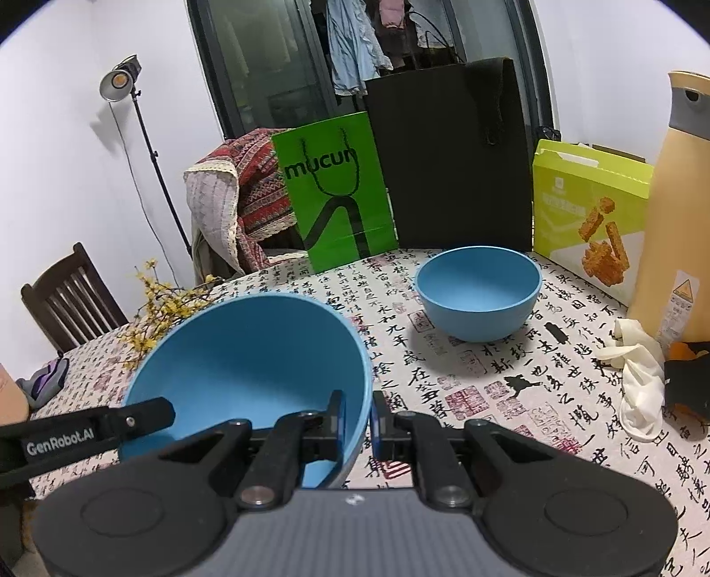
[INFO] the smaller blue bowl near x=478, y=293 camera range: 42.9 cm
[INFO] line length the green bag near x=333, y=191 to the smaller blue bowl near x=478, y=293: 31.1 cm
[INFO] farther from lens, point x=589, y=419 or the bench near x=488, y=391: the bench near x=488, y=391
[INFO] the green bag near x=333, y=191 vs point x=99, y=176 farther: point x=99, y=176
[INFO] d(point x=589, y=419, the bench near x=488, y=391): 11.2 cm
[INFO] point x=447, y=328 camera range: 35.5 cm
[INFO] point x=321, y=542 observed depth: 4.4 cm
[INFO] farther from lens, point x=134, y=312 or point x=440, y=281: point x=134, y=312
